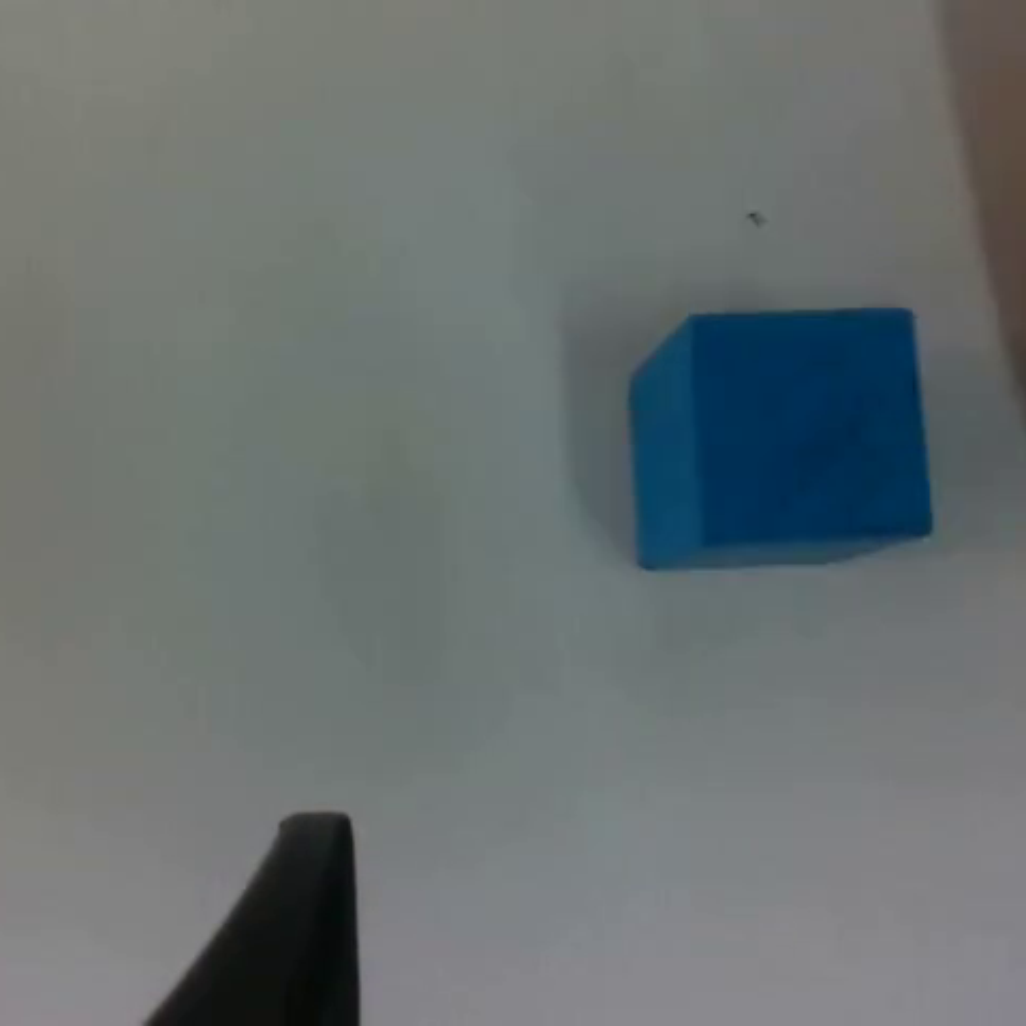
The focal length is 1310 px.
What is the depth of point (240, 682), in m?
0.307
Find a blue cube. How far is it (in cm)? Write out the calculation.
Location: (774, 422)
Edge pixels: (634, 444), (924, 430)
Apparent span = √((924 − 634)² + (444 − 430)²) = 290 px
True span ≈ 6.5 cm
Depth = focal length × true span ÷ apparent span = 1310 × 6.5 ÷ 290 = 29.4 cm
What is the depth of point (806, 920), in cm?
30.7
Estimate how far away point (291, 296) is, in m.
0.323
